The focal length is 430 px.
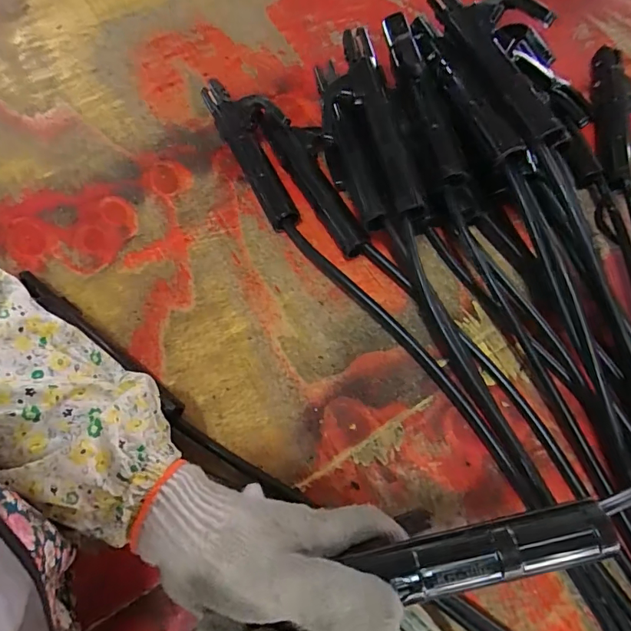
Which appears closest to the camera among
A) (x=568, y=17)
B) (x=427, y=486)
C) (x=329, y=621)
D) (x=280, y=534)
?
(x=329, y=621)

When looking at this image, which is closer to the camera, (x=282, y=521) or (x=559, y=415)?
(x=282, y=521)

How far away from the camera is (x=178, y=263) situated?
409 mm

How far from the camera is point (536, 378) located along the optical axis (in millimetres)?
376

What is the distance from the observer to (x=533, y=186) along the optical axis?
374 mm

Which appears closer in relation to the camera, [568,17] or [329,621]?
[329,621]

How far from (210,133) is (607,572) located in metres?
0.52

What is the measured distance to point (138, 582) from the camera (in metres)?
0.32

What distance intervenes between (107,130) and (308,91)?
0.738 feet

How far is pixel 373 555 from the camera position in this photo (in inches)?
9.48

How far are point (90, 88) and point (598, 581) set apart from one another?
2.166 ft

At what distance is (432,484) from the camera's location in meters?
0.35

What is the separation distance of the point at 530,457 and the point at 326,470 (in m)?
0.17

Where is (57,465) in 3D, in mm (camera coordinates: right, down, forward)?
(-135, 78, 232)

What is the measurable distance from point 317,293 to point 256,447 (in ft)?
0.47

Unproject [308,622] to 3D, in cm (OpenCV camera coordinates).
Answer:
(-0.3, 14.5, 21.2)

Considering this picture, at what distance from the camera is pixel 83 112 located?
47.2 centimetres

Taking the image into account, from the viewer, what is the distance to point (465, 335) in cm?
38.8

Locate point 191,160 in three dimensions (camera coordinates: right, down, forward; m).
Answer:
(-0.131, -0.164, 0.452)

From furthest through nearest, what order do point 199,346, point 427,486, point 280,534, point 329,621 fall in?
point 199,346, point 427,486, point 280,534, point 329,621

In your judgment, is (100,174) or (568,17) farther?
(568,17)

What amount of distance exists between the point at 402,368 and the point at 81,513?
253 mm

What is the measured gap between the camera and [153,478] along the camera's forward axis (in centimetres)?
24.8
